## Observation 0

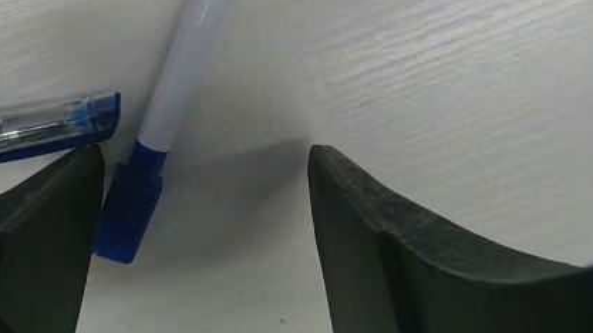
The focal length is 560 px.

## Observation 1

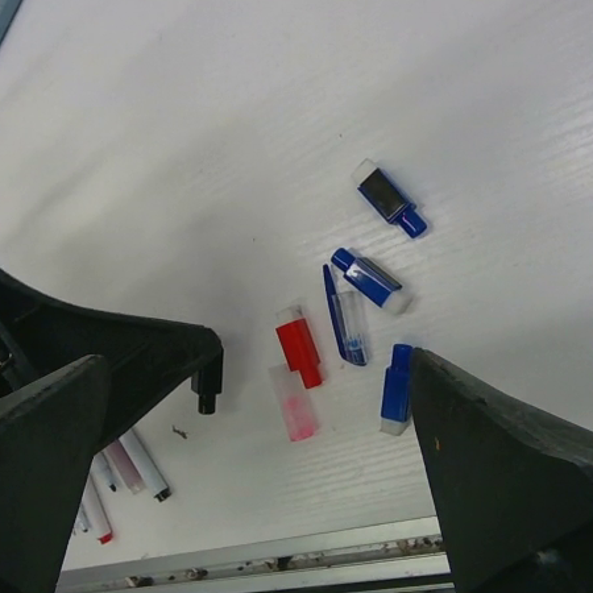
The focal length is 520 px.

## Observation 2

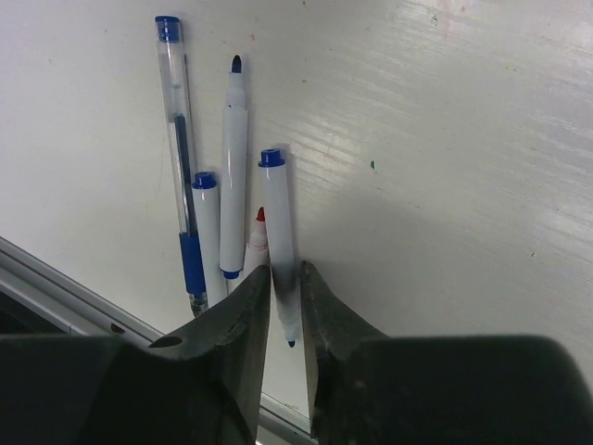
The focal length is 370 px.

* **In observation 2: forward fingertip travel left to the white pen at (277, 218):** 1 centimeter
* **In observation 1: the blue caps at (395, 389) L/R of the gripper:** right
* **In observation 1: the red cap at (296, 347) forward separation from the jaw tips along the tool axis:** 6 centimeters
